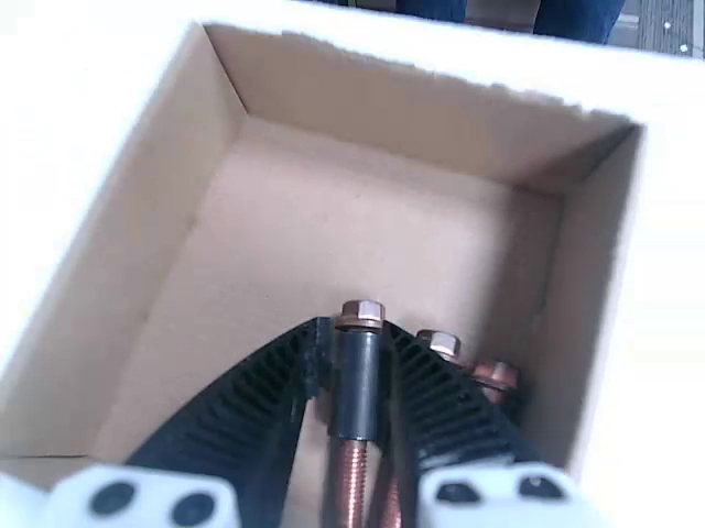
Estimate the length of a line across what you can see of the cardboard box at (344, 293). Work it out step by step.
Actual size ≈ 15.5 cm
Edge pixels: (75, 239), (601, 345)
Size in pixels = √((601 − 75)² + (345 − 239)²) = 537 px
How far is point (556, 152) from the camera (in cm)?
16.9
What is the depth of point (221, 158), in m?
0.21
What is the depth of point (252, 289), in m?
0.19
